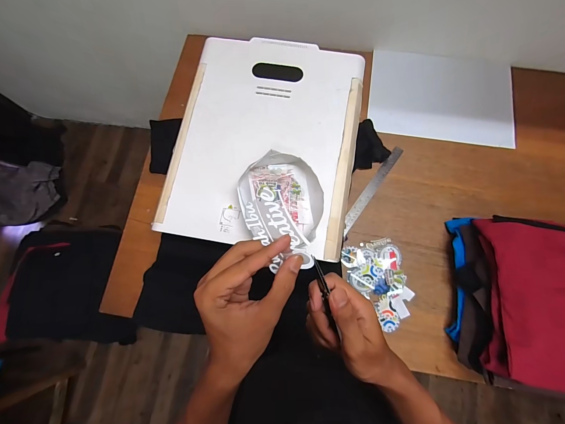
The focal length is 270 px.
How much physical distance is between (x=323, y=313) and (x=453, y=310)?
547 mm

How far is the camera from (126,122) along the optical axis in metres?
1.91

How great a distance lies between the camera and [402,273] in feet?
2.27

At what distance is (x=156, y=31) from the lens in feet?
5.47

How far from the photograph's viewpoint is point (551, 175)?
2.406 feet

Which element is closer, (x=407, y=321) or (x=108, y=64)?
(x=407, y=321)

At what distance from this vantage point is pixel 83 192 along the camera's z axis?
1.67m

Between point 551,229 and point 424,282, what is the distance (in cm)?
27.8

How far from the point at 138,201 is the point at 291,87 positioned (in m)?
0.52

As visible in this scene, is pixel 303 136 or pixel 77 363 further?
pixel 77 363

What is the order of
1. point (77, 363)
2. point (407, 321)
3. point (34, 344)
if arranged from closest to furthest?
point (407, 321) → point (34, 344) → point (77, 363)

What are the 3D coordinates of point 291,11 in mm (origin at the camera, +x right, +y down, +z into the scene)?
(53, -1174, 1601)

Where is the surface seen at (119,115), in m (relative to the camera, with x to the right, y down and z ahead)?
(-1.112, -0.656, 1.855)

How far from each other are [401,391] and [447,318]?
47.0cm

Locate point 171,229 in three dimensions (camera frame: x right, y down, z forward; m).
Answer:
(-0.242, 0.037, 0.591)

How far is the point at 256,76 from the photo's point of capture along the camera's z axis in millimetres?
658

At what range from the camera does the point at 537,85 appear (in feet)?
2.74

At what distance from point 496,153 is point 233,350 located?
869 mm

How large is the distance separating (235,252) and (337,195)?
36.7 cm

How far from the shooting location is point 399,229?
2.380 feet

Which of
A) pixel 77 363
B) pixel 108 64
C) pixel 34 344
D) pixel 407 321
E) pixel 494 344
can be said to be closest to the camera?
pixel 494 344

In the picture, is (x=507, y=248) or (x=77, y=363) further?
(x=77, y=363)

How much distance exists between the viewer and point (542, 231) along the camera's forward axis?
1.912 ft
